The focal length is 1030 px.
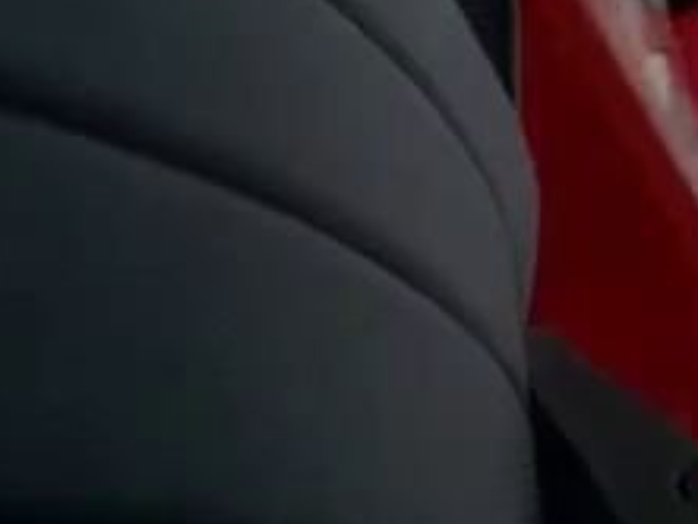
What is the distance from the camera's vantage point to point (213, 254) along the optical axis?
64mm

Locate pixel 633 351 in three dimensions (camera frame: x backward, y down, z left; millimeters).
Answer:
(-365, 32, -102)

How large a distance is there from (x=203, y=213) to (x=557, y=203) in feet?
0.85

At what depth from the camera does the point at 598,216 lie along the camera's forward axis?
1.055 feet

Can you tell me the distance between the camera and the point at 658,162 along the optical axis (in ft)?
1.00

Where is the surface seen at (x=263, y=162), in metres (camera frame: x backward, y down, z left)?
(-0.069, -0.007, 0.006)

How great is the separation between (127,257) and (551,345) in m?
0.05

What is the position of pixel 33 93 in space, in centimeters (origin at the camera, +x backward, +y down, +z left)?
(-6.3, -1.0, 1.9)

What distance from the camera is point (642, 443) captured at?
0.249 ft

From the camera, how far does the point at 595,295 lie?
353 millimetres

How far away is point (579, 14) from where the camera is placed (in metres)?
0.25

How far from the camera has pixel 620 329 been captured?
14.28 inches

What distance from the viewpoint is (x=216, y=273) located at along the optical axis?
0.208 ft

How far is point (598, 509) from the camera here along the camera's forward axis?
6.9 cm
